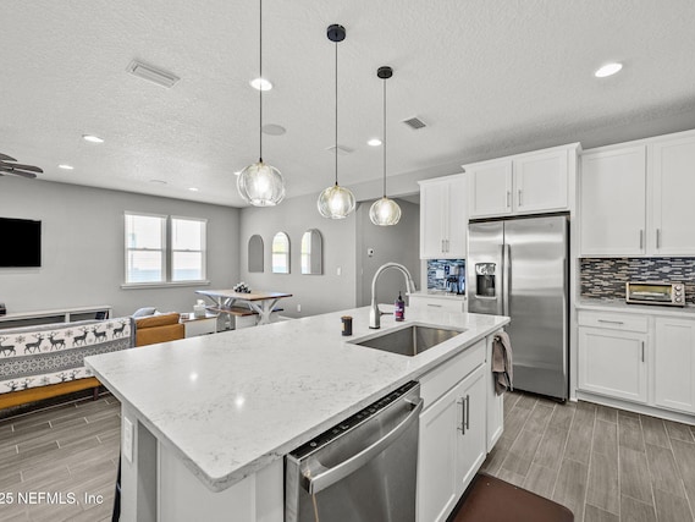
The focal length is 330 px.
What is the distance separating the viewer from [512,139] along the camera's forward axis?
348cm

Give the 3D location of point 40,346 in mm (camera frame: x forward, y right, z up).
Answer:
(2861, -2556, -716)

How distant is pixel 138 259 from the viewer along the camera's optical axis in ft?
21.1

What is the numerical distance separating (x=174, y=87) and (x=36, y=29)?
742mm

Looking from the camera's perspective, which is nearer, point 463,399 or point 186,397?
point 186,397

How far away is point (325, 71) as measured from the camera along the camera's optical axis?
2.26 metres

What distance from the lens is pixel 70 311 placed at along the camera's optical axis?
5441mm

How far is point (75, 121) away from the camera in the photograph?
3108mm

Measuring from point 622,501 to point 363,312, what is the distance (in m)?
1.93

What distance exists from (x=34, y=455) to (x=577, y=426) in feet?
13.2

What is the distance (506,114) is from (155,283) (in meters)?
6.53

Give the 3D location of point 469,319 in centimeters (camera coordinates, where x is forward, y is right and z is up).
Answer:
(233, 88, -42)

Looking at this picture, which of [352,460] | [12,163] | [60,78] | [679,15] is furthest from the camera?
[12,163]

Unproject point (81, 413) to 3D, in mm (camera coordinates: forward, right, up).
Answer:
(3001, -2339, -1347)

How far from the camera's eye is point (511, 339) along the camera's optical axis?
3.25 m

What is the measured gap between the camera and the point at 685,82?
2305mm

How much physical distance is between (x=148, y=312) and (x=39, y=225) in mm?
2627

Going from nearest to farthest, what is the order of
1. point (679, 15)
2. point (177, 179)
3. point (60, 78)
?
point (679, 15)
point (60, 78)
point (177, 179)

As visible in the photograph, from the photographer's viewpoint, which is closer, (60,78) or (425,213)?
(60,78)

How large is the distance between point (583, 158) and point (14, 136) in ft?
18.5

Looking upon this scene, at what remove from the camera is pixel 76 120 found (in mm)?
3081

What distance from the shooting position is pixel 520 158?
330 cm

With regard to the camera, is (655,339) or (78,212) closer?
(655,339)
